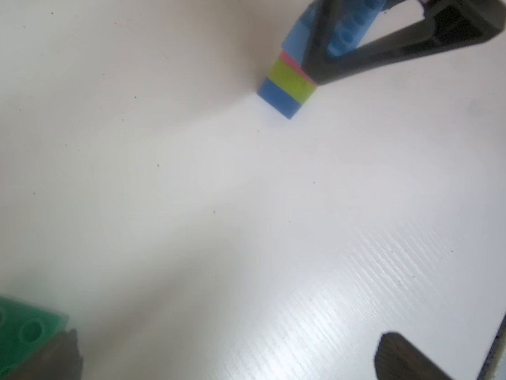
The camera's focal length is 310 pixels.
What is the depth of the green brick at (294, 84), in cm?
20.0
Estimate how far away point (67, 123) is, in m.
0.179
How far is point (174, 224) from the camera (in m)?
0.178
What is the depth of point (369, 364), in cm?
18.5
